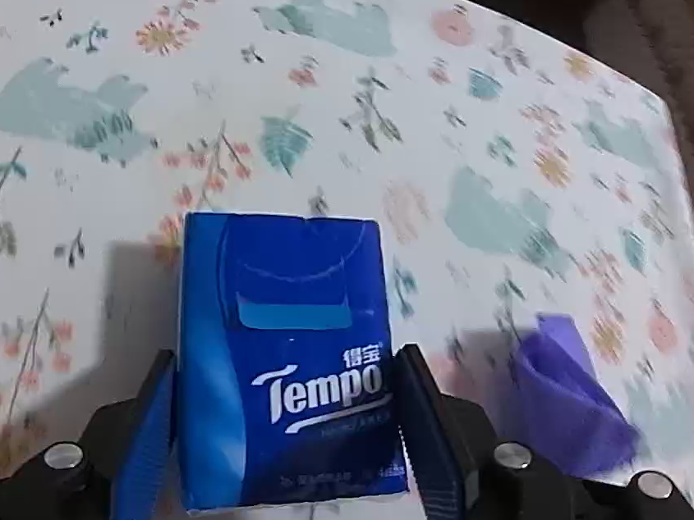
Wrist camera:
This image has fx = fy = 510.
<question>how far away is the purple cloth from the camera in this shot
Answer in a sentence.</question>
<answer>It's roughly 12.9 cm from the lens.</answer>
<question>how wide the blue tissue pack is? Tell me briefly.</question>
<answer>Around 5.0 cm, I'd say.</answer>
